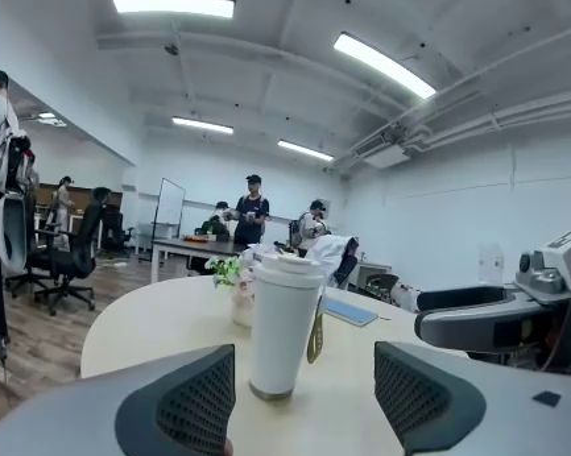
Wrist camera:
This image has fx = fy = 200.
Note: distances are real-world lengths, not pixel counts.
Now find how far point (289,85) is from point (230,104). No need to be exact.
about 1.5 metres

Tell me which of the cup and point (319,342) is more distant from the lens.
point (319,342)

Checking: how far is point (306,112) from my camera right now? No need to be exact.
about 3.9 metres

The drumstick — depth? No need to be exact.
I can't see the drumstick here.

